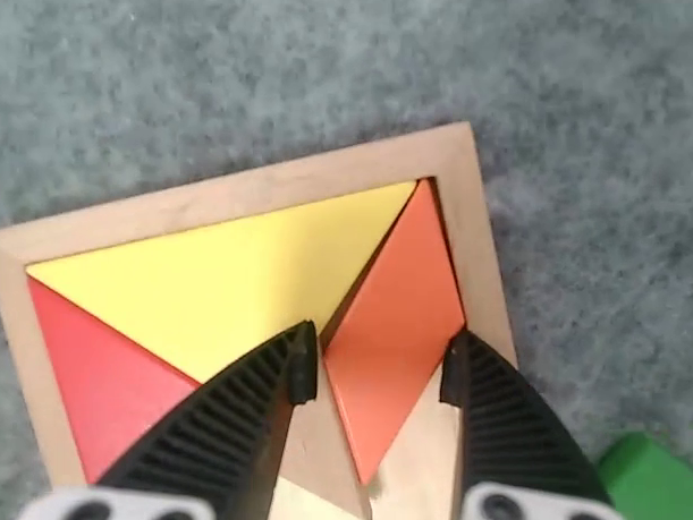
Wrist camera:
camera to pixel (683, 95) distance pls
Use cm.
11.5 cm

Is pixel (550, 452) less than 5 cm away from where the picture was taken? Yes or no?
No

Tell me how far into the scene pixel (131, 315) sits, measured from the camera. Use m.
0.131 m

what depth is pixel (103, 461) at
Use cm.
13.4 cm

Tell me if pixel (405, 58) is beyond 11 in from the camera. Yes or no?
No

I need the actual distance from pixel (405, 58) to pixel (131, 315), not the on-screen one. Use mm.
93 mm

